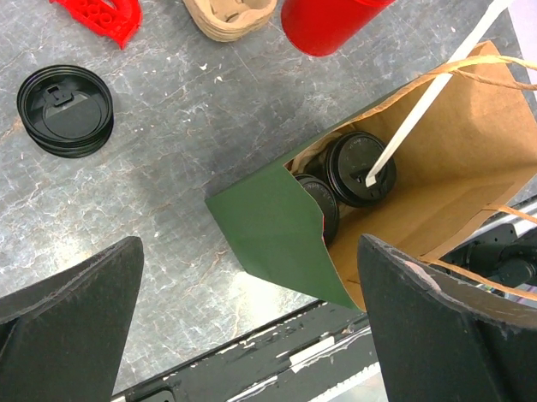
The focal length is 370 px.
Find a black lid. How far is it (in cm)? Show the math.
Pixel: (64, 96)
Edges: (65, 65), (65, 156)
Size in the image = 156 - 65 = 91 px
Physical size ~ 10.0 cm
Depth = focal length * physical size / size in the image = 370 * 10.0 / 91 = 40.7 cm
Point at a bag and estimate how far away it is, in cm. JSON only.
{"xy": [473, 153], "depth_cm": 34.5}
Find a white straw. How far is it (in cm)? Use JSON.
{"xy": [478, 32], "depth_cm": 25.0}
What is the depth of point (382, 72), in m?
0.582
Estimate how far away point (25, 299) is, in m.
0.085
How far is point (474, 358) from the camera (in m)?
0.070
